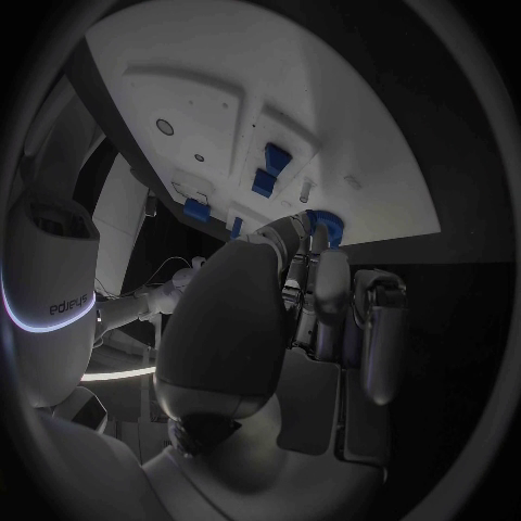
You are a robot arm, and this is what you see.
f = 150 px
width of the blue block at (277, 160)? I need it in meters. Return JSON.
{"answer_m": 0.018}
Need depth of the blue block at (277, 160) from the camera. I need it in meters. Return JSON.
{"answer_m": 0.110}
